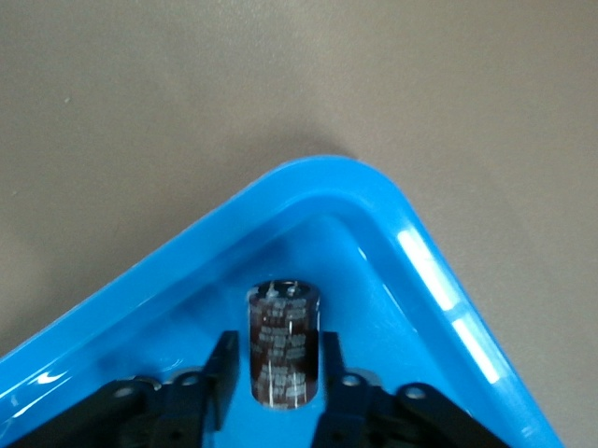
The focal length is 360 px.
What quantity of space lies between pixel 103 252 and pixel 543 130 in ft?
0.670

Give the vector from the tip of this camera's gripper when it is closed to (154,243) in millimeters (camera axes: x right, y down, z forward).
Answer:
(-58, -55, 2)

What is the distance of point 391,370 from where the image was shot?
0.553 feet

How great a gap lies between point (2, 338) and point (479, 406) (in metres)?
0.228

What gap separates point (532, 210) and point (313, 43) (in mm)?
120

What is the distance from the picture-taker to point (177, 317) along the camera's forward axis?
16.4 centimetres

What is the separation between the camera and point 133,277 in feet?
0.437

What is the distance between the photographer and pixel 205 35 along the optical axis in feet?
0.498

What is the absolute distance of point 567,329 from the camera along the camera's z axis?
0.168 meters

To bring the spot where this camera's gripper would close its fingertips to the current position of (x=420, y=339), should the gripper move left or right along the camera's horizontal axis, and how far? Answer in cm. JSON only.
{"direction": "right", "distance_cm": 6.4}

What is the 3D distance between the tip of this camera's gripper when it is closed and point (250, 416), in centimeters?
3.3

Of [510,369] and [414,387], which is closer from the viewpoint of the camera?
[414,387]

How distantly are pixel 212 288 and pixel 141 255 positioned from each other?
0.038 metres

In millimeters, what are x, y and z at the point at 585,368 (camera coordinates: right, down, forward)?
(135, 67, 171)

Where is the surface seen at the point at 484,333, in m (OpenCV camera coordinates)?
(0.068, 0.040, 0.135)

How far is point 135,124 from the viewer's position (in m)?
0.158

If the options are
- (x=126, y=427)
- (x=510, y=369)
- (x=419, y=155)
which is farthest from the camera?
(x=419, y=155)

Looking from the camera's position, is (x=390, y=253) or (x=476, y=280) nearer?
(x=390, y=253)

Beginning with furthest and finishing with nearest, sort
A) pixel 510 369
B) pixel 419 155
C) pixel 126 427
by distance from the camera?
1. pixel 419 155
2. pixel 510 369
3. pixel 126 427

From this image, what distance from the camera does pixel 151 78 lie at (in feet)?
0.509

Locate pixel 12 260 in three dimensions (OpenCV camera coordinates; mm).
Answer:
(-137, 16, 170)

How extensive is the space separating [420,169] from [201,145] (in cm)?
9.7

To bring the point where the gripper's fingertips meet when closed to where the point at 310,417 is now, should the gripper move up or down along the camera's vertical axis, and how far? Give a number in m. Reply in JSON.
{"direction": "down", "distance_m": 0.029}

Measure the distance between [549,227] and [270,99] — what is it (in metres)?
0.136

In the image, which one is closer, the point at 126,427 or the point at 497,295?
the point at 126,427

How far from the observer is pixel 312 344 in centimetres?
13.1

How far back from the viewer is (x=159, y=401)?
11.3 centimetres
